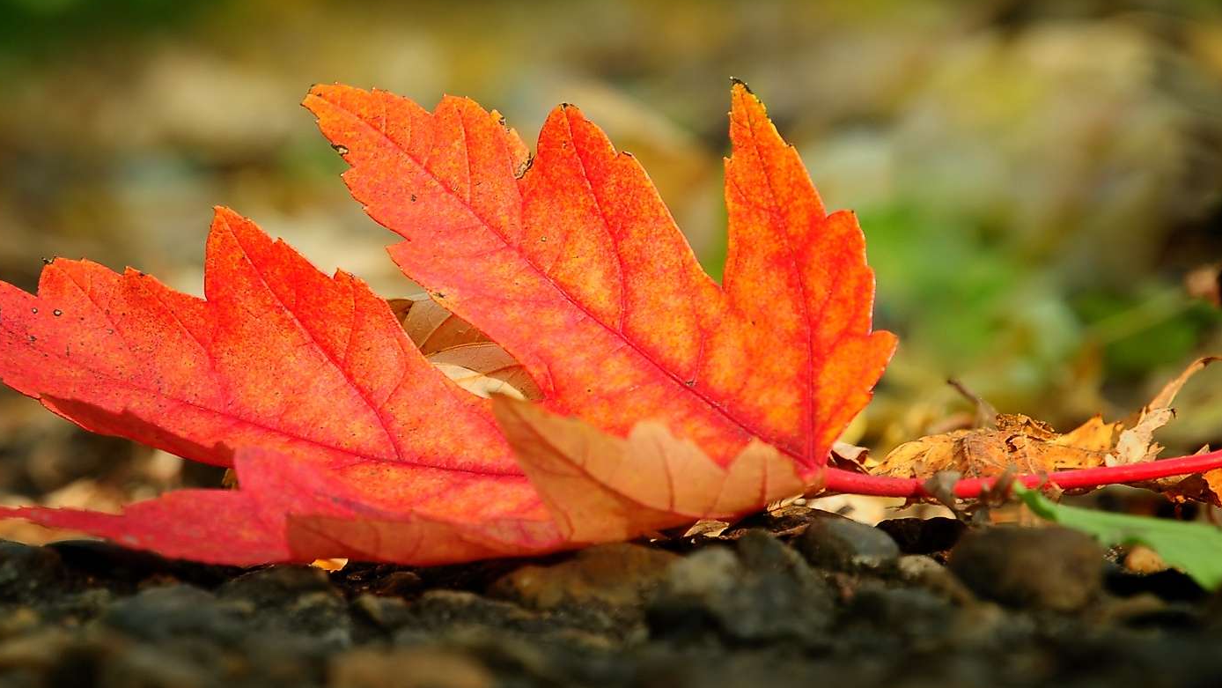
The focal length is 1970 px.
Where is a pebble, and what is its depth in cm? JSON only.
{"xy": [590, 580], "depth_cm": 14.8}
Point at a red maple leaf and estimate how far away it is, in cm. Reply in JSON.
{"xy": [518, 285], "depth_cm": 15.6}
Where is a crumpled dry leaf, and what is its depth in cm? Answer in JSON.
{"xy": [1038, 442], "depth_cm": 16.3}
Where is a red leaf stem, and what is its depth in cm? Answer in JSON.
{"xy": [1109, 477], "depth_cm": 15.3}
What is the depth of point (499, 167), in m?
0.156
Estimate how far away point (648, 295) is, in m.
0.155
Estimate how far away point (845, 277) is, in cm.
14.7
